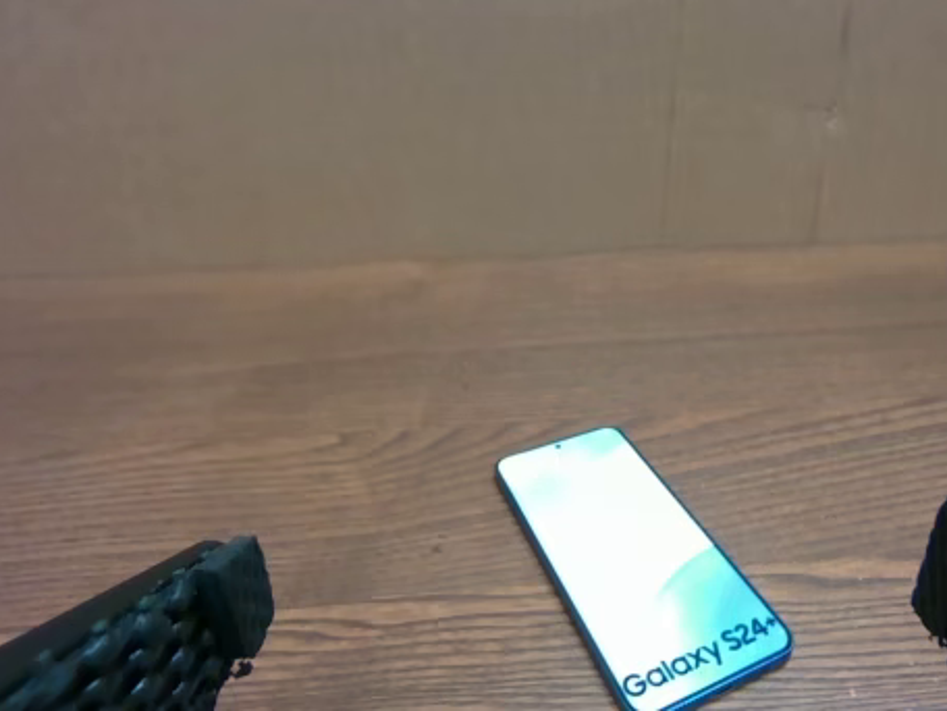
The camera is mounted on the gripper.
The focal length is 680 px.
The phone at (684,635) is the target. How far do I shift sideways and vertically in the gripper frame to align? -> right by 4.5 cm; down by 15.1 cm
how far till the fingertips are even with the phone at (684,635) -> 11.8 cm
